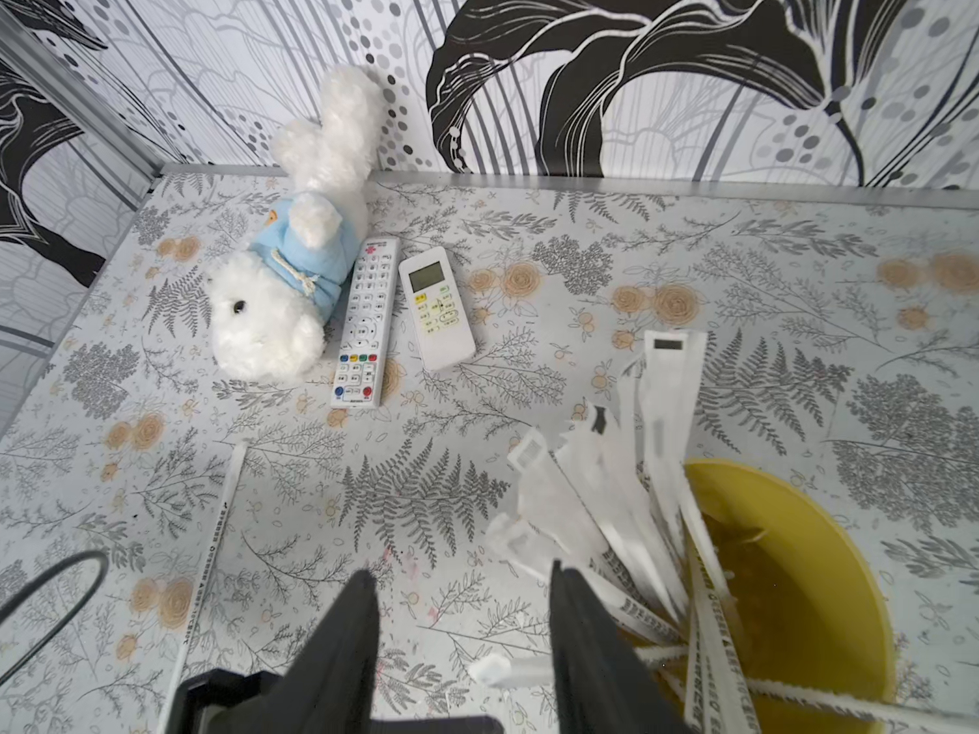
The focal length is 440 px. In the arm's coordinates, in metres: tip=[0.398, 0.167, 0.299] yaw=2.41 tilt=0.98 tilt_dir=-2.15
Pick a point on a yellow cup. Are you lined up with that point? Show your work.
Yellow cup: at (806, 594)
Going straight down, the gripper lands at: (552, 599)
Gap right in the image ≈ 0.133 m
Gap up in the image ≈ 0.002 m
Image right, in the arm's axes = (cos(yaw), sin(yaw)) = (cos(2.41), sin(2.41)) = (-0.744, 0.668)
Image up, in the arm's axes = (-sin(yaw), cos(yaw)) = (-0.668, -0.744)
Move = gap right * image right + gap up * image up = 0.133 * (-0.744, 0.668) + 0.002 * (-0.668, -0.744) = (-0.100, 0.087) m
Goal = tip + move = (0.398, 0.167) + (-0.100, 0.087) = (0.298, 0.254) m
Distance to move = sqrt((-0.100)^2 + 0.087^2) = 0.133 m
Lined up (within 0.02 m)? 0.133 >= 0.02, so no
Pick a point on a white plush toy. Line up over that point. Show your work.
White plush toy: at (273, 290)
Going straight down, the gripper lands at: (552, 599)
Gap right in the image ≈ -0.227 m
Gap up in the image ≈ 0.233 m
Image right, in the arm's axes = (cos(yaw), sin(yaw)) = (cos(2.41), sin(2.41)) = (-0.744, 0.668)
Image up, in the arm's axes = (-sin(yaw), cos(yaw)) = (-0.668, -0.744)
Move = gap right * image right + gap up * image up = -0.227 * (-0.744, 0.668) + 0.233 * (-0.668, -0.744) = (0.013, -0.325) m
Goal = tip + move = (0.398, 0.167) + (0.013, -0.325) = (0.411, -0.158) m
Distance to move = sqrt(0.013^2 + (-0.325)^2) = 0.325 m
Lined up before the move (within 0.02 m)? 0.325 >= 0.02, so no
